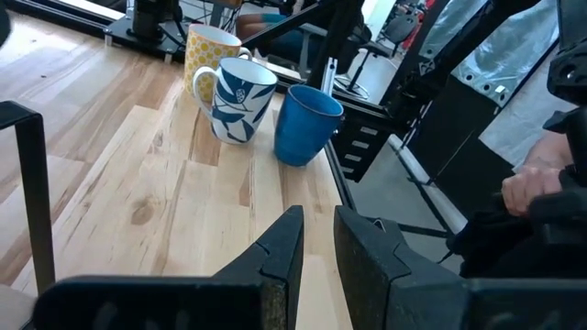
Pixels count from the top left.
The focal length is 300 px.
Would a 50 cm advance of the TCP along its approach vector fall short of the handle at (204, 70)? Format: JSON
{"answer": false}
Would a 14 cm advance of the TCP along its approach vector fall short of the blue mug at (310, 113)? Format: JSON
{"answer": true}
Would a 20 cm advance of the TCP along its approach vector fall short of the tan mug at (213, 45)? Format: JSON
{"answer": true}
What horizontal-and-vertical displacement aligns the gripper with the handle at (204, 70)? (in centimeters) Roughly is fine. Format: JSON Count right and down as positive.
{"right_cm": -13, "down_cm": -4}
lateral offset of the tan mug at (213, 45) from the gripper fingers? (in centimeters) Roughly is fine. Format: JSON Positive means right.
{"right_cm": -14}
